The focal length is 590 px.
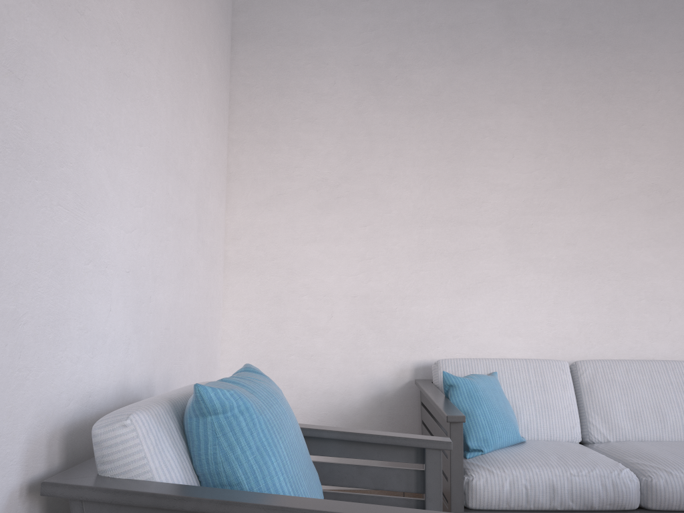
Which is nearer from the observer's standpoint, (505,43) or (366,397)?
(366,397)

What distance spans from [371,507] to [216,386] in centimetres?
42

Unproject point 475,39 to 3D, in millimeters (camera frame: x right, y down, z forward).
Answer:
(728, -1184, 3237)

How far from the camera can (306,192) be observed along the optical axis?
3122 millimetres

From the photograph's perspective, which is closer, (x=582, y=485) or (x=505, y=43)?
(x=582, y=485)

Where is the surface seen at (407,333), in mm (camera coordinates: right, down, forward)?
(339, 398, 3056)

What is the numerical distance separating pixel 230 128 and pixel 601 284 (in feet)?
6.97

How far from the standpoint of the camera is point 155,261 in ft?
6.13

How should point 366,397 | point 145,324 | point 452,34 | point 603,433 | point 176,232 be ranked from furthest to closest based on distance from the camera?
point 452,34, point 366,397, point 603,433, point 176,232, point 145,324

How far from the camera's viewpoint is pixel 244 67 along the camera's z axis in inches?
126

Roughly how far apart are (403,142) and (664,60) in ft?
4.97

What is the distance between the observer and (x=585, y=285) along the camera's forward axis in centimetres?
310

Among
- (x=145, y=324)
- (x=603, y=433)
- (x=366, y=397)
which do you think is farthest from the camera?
(x=366, y=397)

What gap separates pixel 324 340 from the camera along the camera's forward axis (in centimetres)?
304

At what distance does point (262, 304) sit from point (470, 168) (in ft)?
4.30

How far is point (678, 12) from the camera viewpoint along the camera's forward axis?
328 cm

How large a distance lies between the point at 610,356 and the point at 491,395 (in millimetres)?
896

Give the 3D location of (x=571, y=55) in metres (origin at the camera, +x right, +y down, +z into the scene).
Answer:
(1.25, -1.10, 3.24)

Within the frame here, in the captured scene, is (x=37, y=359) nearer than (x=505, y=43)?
Yes

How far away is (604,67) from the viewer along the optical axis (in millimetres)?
3238

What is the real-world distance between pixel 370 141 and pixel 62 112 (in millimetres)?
2106

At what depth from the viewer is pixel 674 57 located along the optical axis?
3.25 m

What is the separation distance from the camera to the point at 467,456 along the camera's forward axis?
2.36 meters
